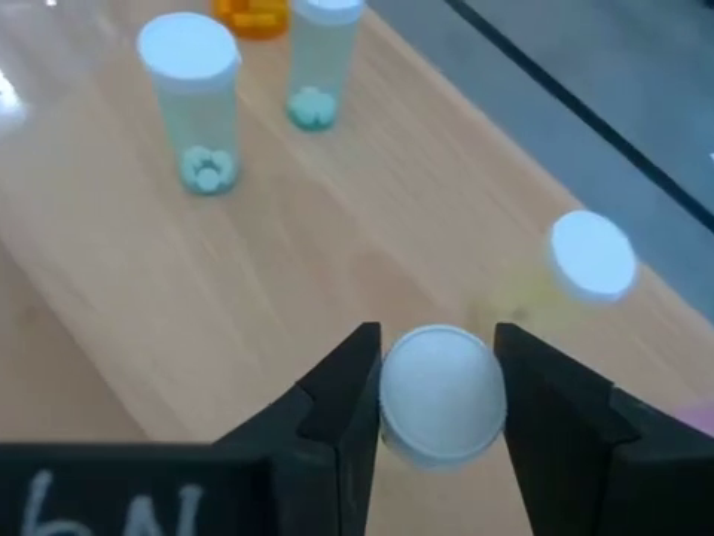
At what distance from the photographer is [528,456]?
81mm

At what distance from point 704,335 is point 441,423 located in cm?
17.2

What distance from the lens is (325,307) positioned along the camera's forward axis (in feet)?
0.577

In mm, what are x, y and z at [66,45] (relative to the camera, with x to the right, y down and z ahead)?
(-123, -94, 208)

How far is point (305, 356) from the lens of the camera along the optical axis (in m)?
0.167

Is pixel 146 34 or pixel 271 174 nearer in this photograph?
pixel 146 34

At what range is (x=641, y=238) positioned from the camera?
146.4 centimetres

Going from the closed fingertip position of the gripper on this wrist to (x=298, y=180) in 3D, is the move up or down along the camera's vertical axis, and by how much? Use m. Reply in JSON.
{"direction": "up", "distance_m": 0.052}

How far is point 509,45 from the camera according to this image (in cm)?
174.9

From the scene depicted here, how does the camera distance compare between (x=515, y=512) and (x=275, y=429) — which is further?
(x=515, y=512)

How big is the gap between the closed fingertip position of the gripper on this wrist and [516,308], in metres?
0.068

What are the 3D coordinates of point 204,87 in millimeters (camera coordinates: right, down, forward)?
(-42, -51, 136)

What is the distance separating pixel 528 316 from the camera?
158 millimetres

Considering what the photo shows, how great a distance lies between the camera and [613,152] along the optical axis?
1605mm

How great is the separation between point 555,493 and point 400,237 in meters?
0.131

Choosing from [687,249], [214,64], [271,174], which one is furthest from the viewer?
[687,249]

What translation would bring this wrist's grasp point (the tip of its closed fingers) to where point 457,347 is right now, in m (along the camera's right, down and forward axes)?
(0.002, -0.001, -0.013)

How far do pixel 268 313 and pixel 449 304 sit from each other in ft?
0.224

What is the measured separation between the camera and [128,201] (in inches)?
7.18

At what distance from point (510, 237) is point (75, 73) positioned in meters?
0.194

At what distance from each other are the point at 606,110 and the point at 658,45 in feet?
1.892

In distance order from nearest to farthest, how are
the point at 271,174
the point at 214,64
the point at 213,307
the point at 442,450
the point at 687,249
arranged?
the point at 442,450 < the point at 214,64 < the point at 213,307 < the point at 271,174 < the point at 687,249

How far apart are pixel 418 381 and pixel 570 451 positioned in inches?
1.25

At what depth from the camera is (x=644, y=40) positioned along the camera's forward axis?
192.6cm

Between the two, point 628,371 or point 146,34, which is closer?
point 146,34

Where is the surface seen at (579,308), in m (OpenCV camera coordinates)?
(0.065, 0.012, 0.136)

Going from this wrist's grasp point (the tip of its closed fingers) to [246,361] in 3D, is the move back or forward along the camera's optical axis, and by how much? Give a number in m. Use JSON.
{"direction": "forward", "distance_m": 0.055}
